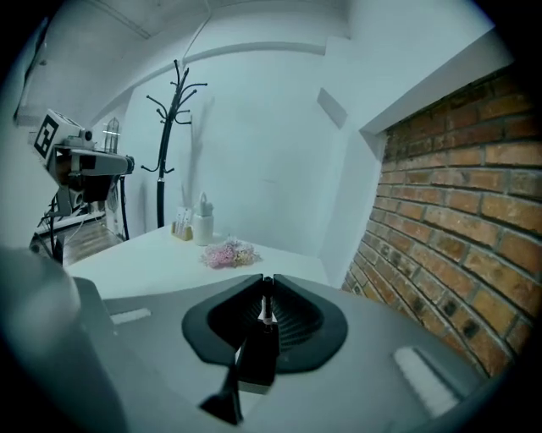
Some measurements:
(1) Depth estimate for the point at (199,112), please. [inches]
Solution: Approx. 27.5 in.
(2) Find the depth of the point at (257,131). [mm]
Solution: Approx. 676 mm.
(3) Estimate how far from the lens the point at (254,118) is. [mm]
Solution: Approx. 661 mm.
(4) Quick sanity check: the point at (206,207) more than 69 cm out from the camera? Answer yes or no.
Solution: No.
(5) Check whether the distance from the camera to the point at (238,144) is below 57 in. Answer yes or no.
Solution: Yes.
